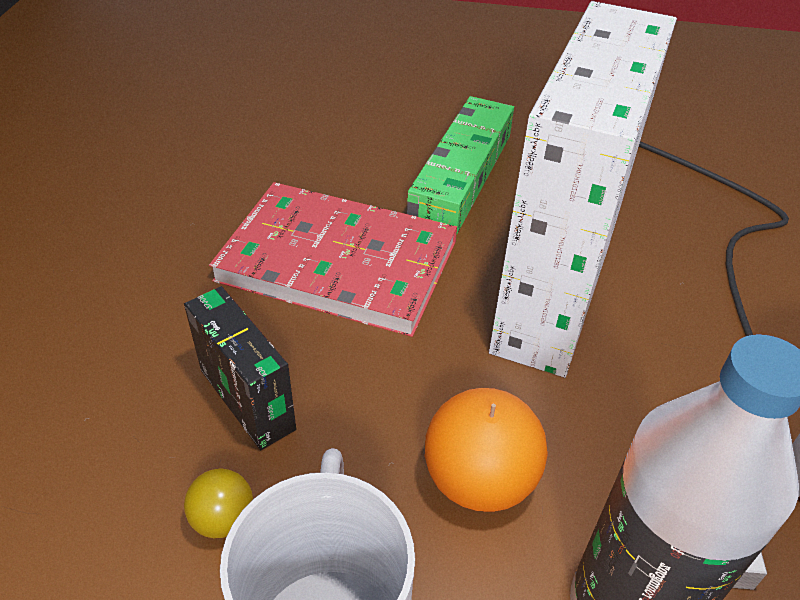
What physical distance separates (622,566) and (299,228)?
38.2 cm

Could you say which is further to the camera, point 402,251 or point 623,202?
point 623,202

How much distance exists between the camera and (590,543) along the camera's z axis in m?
0.400

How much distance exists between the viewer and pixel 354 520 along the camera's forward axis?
39.1cm

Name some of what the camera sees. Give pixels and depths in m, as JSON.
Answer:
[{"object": "box", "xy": [575, 181], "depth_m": 0.436}]

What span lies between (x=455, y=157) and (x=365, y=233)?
118 millimetres

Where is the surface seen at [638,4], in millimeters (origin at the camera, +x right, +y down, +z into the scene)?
(883, -1095, 2790)

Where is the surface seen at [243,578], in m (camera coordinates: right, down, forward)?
(-0.077, 0.137, 0.371)

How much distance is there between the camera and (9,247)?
63.4 cm

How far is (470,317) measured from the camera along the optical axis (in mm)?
591

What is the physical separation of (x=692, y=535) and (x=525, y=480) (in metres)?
0.135

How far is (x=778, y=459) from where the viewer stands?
0.293 m

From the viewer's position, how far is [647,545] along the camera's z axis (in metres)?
0.334

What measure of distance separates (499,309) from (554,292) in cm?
4.6

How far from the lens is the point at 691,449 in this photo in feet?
0.991

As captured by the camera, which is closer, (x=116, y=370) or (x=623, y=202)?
(x=116, y=370)

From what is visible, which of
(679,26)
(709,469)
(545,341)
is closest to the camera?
(709,469)

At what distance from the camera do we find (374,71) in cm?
85.5
